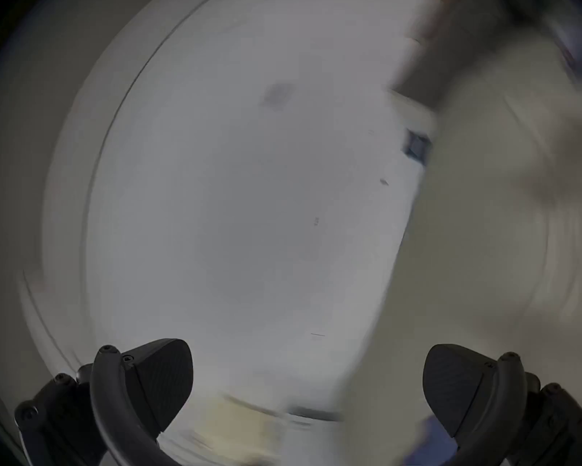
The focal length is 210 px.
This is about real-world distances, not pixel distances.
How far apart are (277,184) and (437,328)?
0.998 m

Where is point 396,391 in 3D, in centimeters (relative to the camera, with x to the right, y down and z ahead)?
(37.8, 58.4, 53.5)

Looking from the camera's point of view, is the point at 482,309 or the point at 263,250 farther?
the point at 263,250

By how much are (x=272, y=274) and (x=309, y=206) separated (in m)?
0.431

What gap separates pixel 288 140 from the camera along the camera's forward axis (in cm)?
111.0

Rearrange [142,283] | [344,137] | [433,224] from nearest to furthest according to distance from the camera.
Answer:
[433,224]
[344,137]
[142,283]

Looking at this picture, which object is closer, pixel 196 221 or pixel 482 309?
pixel 482 309

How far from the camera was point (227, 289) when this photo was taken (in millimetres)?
1175

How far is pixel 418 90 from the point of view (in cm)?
82.1

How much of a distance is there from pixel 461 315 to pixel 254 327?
3.584 feet

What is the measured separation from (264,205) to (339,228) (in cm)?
42.8

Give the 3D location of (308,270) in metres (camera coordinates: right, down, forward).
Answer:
(0.094, 0.207, 1.106)

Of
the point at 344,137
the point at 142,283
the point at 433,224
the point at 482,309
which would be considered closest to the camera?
the point at 482,309

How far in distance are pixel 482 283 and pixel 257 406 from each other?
64.41 inches

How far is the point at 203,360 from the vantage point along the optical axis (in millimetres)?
1224

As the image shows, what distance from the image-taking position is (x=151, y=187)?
48.83 inches

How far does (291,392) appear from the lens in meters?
1.137

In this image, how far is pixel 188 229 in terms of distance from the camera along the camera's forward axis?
3.944ft

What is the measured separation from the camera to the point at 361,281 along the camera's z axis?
3.486ft

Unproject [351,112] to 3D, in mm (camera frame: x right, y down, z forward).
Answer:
(344, -726, 1060)

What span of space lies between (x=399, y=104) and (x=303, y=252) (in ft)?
3.636

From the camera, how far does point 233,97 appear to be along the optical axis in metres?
1.150

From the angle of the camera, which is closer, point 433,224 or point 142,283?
point 433,224
